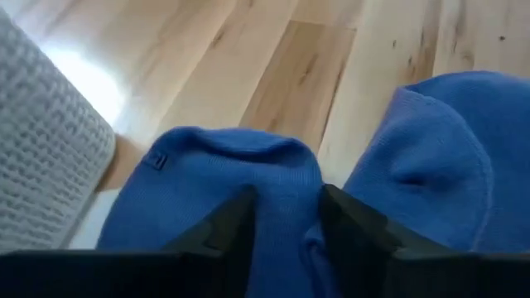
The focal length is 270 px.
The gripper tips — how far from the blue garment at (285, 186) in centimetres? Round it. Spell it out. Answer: One centimetre
